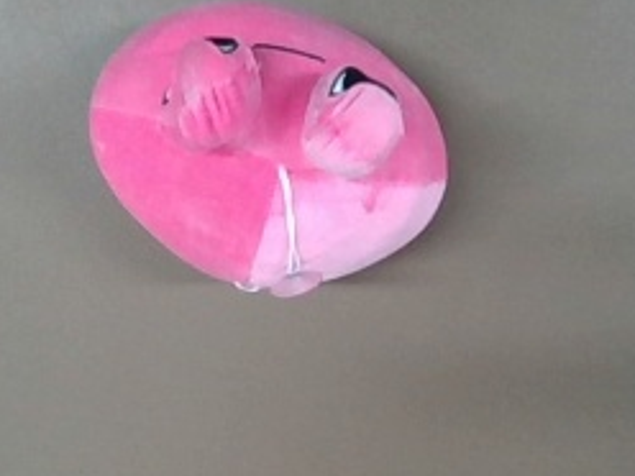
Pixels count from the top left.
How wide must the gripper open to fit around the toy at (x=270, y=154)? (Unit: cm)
About 16.7cm.
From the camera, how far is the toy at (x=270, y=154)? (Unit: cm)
About 45.9cm.
